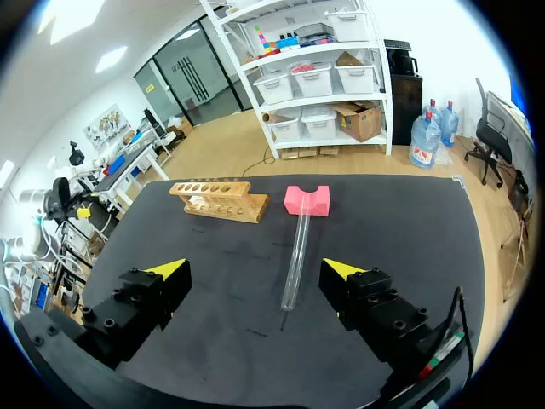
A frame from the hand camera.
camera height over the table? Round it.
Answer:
0.28 m
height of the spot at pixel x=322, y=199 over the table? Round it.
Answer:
0.04 m
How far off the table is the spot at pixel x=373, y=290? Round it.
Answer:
0.20 m
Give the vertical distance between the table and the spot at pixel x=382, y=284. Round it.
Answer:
0.20 m
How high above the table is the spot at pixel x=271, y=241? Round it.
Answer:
0.00 m
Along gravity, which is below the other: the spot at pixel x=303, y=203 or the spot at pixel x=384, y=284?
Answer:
The spot at pixel x=303, y=203
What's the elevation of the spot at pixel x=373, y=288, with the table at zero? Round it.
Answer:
0.20 m
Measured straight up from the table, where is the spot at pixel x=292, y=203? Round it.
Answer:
0.03 m
